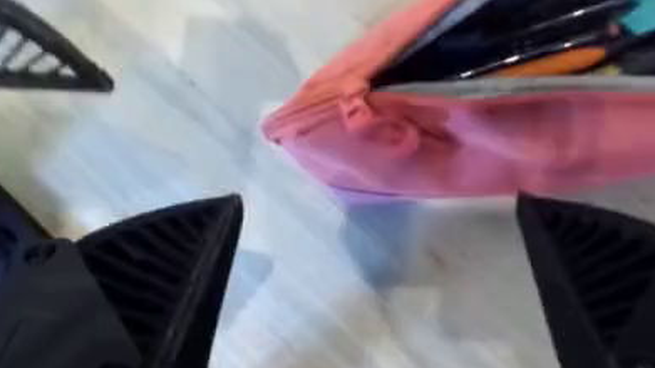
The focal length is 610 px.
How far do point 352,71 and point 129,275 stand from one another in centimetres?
12.1

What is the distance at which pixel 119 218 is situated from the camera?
0.410 meters

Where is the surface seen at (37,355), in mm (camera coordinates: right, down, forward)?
(-68, 40, 152)

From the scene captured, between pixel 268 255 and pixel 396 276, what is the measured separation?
0.260ft

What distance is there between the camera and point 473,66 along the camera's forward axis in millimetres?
278

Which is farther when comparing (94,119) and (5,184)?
(5,184)

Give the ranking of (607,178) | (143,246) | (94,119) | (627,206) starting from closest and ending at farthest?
(143,246)
(607,178)
(627,206)
(94,119)

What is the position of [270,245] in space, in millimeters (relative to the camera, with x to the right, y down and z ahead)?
(-34, 37, 375)

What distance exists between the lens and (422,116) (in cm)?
25.2

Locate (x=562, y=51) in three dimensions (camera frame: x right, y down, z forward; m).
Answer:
(0.105, -0.060, 0.266)

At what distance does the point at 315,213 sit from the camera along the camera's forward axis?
1.189 ft

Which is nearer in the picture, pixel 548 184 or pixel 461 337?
pixel 548 184

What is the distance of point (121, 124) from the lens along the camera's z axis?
401 mm

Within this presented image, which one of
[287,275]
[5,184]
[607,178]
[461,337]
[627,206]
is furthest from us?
[5,184]

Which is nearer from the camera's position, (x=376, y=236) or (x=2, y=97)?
(x=376, y=236)

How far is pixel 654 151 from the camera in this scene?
0.233m

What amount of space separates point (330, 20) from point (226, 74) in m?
0.073

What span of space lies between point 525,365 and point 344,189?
138 millimetres

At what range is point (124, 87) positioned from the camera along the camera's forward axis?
15.62 inches

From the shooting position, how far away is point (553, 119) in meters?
0.244

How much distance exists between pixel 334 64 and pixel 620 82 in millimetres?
119

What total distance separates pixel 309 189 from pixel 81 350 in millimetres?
217

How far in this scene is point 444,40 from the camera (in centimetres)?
27.4
